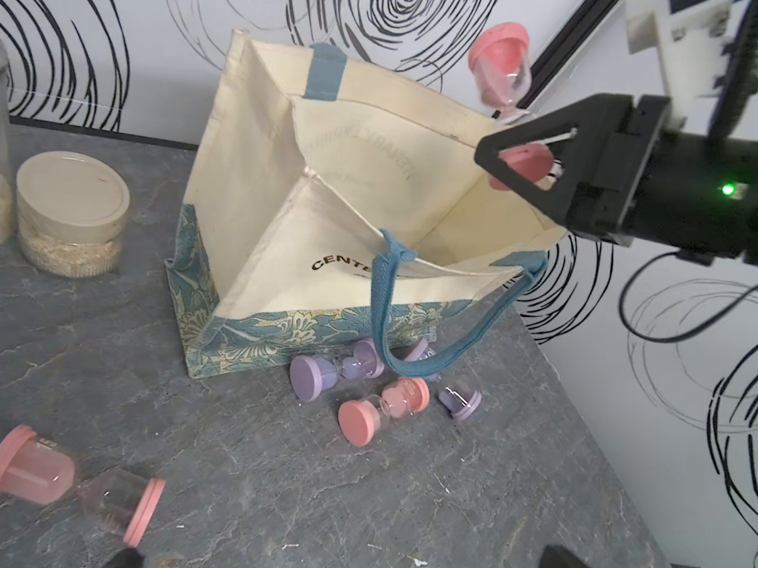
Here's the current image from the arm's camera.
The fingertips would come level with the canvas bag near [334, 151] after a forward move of 15.0in.
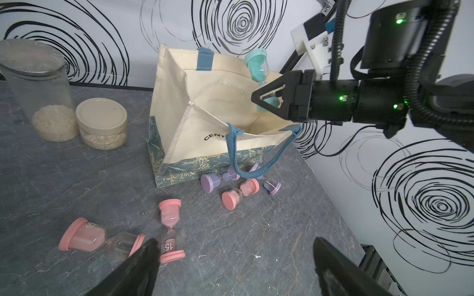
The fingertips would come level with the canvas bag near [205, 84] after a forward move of 12.8in.
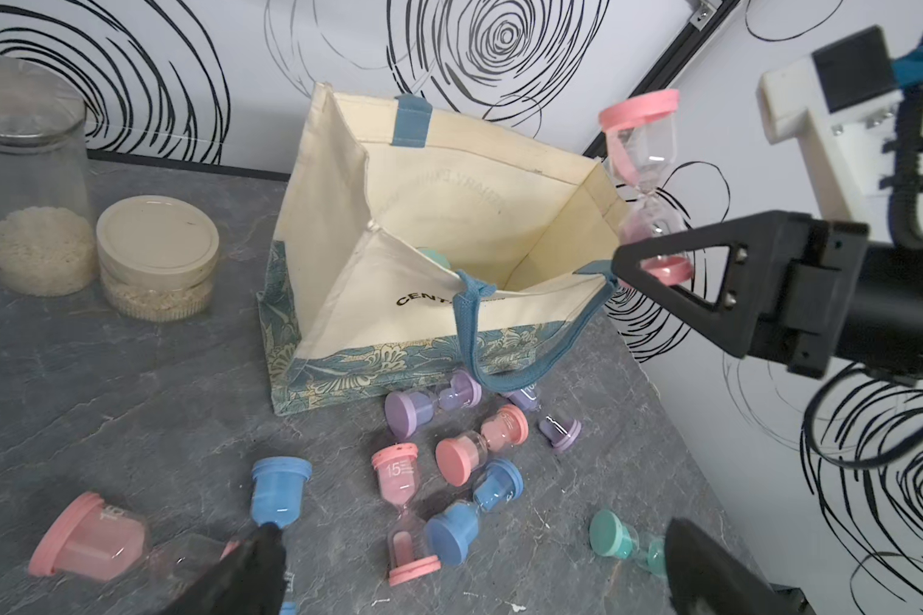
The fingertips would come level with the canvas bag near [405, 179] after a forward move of 12.5in.
